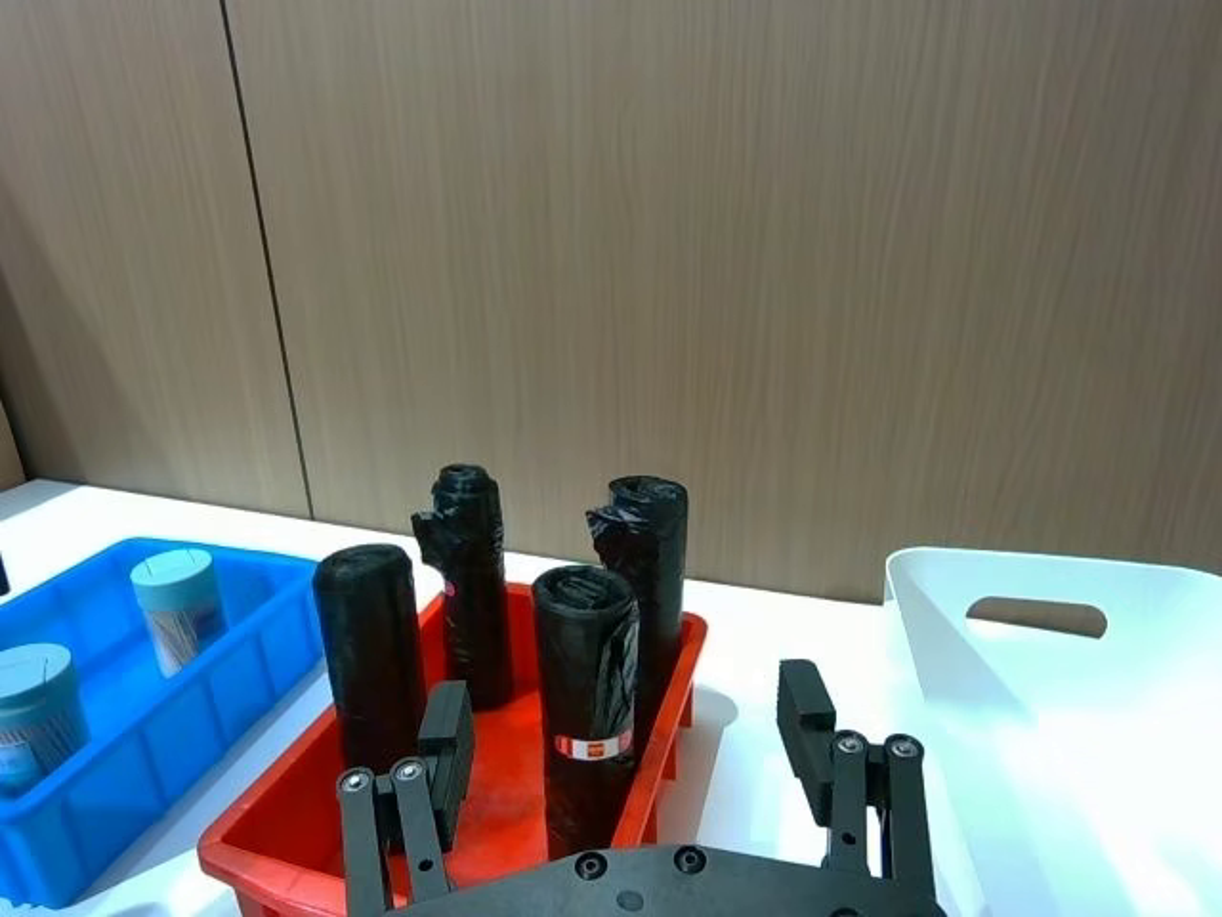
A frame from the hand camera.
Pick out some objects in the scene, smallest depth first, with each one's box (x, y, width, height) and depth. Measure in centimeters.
- black plastic bag roll: [533, 565, 105, 295]; 30.4 cm
- black plastic bag roll: [313, 544, 115, 230]; 33.5 cm
- red plastic basket: [199, 585, 507, 332]; 34.6 cm
- blue plastic basket: [0, 539, 321, 368]; 39.6 cm
- black plastic bag roll: [586, 476, 101, 273]; 40.5 cm
- white plastic bin: [886, 548, 336, 369]; 42.7 cm
- black plastic bag roll: [412, 464, 102, 247]; 44.0 cm

